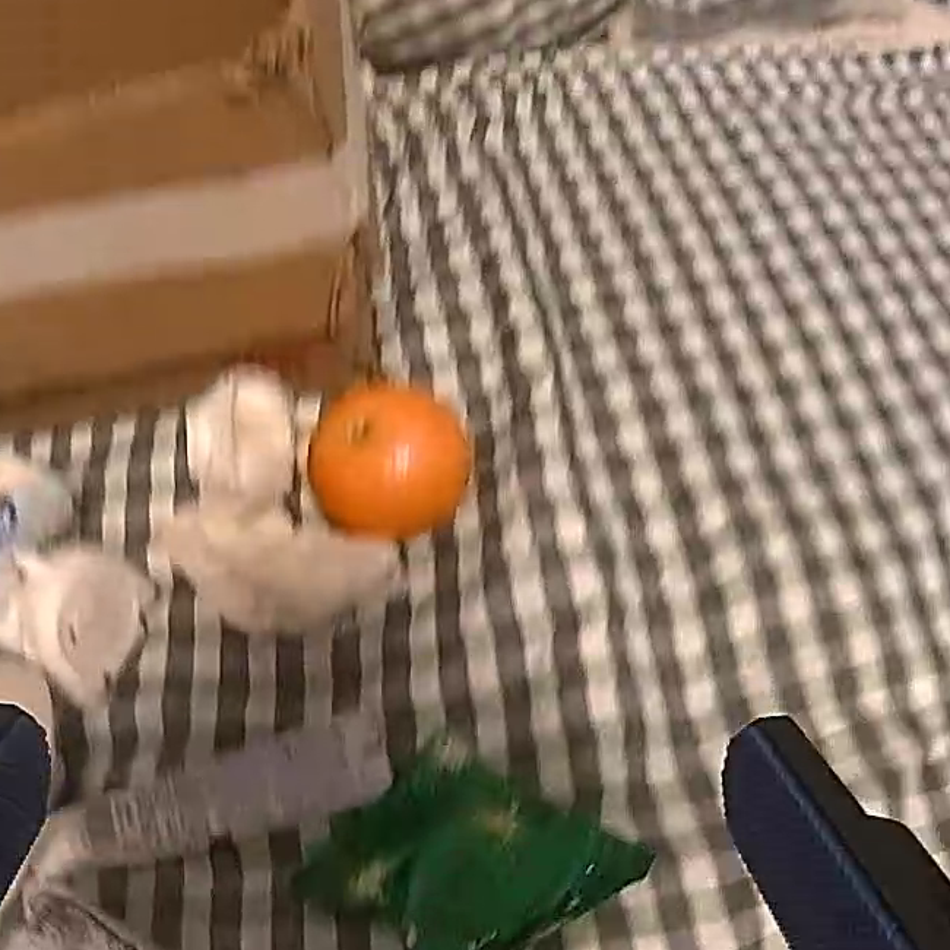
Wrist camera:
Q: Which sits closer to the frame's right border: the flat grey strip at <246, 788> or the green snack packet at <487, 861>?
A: the green snack packet
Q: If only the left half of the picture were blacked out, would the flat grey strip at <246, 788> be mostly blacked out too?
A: yes
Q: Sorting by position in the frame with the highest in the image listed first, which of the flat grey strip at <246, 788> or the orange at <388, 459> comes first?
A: the orange
